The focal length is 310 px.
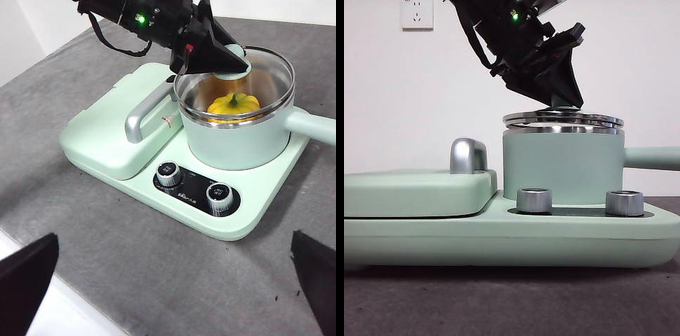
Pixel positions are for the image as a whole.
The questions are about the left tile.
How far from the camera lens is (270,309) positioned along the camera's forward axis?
36.2 centimetres

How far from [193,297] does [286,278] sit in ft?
0.38

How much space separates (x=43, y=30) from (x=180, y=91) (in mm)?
1294

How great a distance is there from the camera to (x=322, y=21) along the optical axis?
0.75m

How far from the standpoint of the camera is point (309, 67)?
650 millimetres

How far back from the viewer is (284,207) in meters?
0.45

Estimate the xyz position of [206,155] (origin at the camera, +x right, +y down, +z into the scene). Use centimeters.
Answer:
(5.5, -1.8, 44.4)

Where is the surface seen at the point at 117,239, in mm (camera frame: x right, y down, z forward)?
(-76, 106, 473)

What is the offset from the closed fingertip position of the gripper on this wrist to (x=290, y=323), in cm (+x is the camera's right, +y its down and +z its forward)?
(13.2, 14.2, 22.5)

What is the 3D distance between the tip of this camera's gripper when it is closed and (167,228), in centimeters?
34.8

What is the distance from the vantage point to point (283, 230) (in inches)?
16.68

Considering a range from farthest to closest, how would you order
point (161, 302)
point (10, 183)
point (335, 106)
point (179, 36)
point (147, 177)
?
point (10, 183), point (335, 106), point (147, 177), point (161, 302), point (179, 36)

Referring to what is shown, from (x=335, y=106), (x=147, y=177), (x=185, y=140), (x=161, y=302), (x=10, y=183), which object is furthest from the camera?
(x=10, y=183)

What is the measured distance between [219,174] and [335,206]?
0.16 m

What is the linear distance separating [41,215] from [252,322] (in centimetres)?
37.1

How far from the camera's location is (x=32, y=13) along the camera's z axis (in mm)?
1433

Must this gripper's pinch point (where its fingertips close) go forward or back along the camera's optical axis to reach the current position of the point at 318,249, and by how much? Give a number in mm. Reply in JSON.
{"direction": "back", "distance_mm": 20}

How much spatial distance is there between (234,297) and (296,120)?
23.1cm

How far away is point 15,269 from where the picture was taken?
0.313 ft

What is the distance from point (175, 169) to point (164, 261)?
12.6cm

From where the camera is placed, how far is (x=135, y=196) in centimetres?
47.6

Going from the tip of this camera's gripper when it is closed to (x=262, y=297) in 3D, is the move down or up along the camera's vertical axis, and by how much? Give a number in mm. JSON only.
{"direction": "down", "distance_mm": 124}

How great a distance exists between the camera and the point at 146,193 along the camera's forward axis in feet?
1.47

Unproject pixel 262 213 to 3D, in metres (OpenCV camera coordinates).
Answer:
(0.122, 0.059, 0.406)

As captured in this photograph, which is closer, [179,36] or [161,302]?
[179,36]

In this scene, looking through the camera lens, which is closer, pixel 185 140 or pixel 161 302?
pixel 161 302
